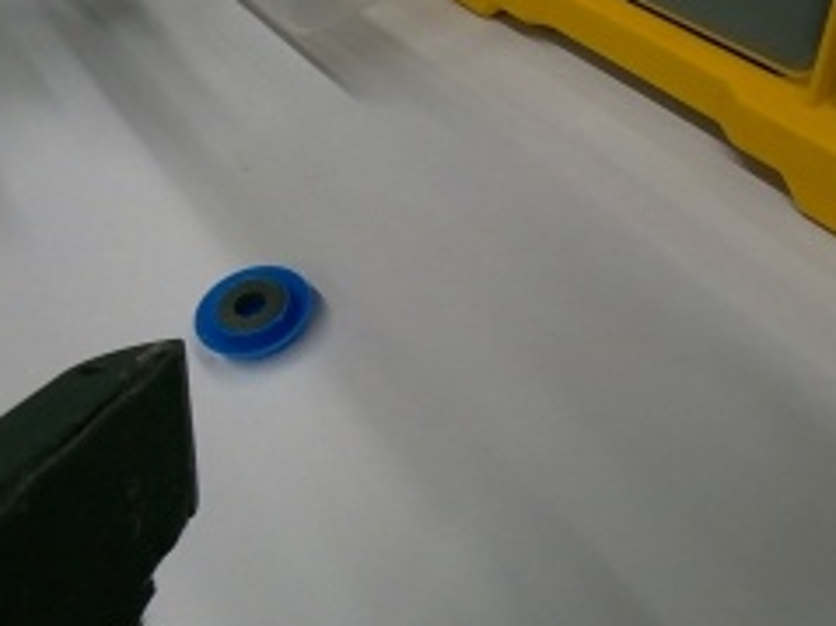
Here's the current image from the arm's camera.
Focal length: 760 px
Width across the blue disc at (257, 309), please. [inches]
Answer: Probably around 1.2 inches.
